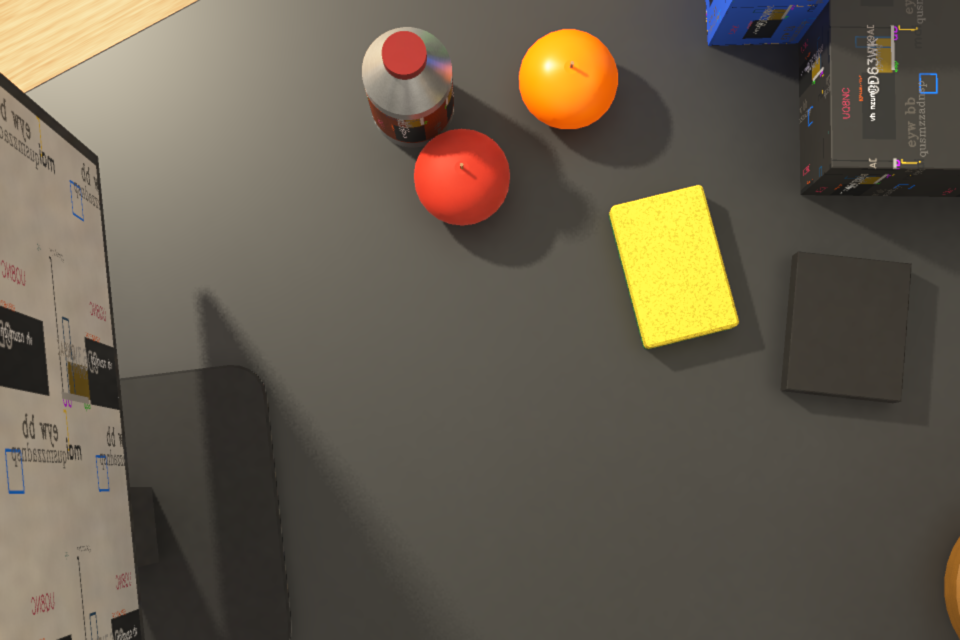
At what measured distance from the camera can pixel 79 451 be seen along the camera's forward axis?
2.775ft

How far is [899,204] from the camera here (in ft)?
3.62

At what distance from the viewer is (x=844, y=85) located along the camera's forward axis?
1013 mm

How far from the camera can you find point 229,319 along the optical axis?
109.2 cm

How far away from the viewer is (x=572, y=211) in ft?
3.62

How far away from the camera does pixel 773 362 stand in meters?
1.09

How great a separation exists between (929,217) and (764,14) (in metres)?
0.20

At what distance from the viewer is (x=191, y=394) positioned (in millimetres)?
1076

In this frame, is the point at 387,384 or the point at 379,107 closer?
the point at 379,107

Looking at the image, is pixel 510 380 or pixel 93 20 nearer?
pixel 510 380

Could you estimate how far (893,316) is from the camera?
1.07 m

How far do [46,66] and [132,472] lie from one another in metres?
0.88

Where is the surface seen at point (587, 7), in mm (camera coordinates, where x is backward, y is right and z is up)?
(-1120, 83, 241)

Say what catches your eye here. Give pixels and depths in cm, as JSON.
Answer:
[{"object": "sponge", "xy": [673, 267], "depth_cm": 107.3}]

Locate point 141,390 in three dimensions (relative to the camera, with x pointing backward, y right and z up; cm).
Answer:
(-107.6, -25.0, -5.2)

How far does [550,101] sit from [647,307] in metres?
0.17

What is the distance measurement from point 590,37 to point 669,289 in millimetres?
193
